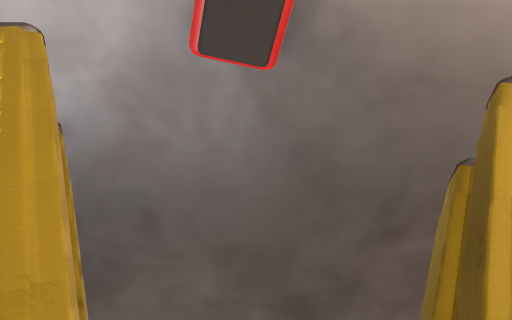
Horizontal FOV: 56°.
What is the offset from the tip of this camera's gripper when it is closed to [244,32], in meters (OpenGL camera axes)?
(-0.008, 0.043, -0.070)

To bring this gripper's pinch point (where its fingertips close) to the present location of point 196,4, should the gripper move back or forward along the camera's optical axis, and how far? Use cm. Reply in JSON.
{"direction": "forward", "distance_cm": 7.1}

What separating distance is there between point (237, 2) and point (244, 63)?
3.0 cm

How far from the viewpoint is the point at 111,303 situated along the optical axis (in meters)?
0.422

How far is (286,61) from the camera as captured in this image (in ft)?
0.870

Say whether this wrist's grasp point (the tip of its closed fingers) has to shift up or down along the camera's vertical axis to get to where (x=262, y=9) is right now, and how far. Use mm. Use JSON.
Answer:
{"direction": "up", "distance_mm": 51}

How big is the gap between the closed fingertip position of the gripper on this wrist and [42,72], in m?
0.063

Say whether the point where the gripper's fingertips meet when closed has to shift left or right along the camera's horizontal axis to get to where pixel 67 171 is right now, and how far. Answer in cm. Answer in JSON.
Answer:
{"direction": "left", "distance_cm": 5.4}

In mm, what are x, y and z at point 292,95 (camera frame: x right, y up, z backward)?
(21, 37, -279)

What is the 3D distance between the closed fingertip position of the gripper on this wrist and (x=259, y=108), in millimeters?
140

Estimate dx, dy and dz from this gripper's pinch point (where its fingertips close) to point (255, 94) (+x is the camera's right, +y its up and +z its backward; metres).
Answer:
(-0.004, 0.024, -0.133)

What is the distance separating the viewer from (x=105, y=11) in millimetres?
249

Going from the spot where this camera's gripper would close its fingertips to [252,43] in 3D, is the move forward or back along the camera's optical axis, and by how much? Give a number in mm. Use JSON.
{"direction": "forward", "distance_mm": 73}

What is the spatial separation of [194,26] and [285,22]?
0.042m

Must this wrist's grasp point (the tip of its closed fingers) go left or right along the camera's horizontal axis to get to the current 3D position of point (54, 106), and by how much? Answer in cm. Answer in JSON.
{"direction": "left", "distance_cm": 5.1}

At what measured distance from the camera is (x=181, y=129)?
0.975 ft

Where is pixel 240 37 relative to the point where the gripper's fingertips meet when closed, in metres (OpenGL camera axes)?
(-0.010, 0.041, -0.072)

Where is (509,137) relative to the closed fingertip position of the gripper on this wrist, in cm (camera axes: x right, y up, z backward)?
(5.5, -0.9, 3.5)

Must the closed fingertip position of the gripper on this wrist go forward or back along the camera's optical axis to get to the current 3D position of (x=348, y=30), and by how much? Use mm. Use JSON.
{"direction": "forward", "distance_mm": 106}

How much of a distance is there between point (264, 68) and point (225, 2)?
4.0 centimetres
